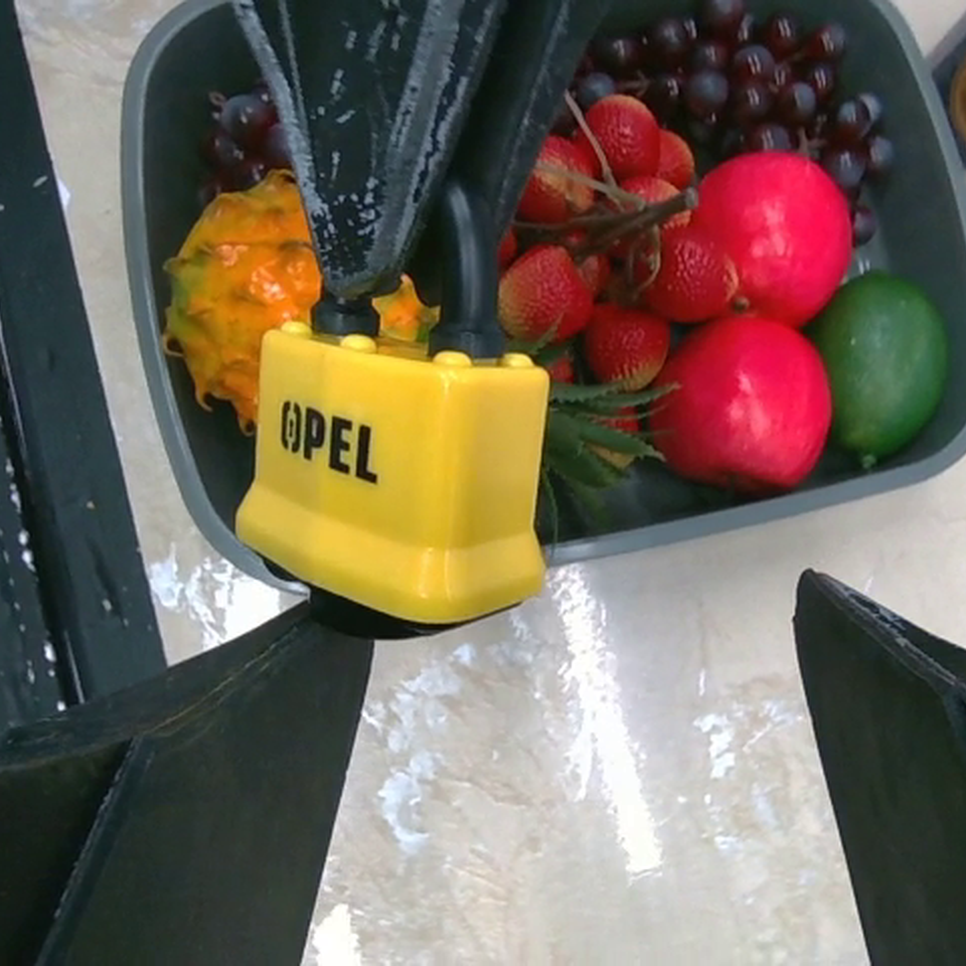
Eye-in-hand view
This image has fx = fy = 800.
### Tell the distance of the fingers tips to the yellow OPEL padlock located at (393, 498). Tell me briefly.
Distance is 0.055 metres.

### How far ahead of your fingertips is the grey tray located at (196, 55), counting only the way the gripper faces? Tell me briefly.
0.262 metres forward.

### Does the end effector need a leftward or rightward shift to align with the grey tray located at (196, 55)? Tell me briefly.
left

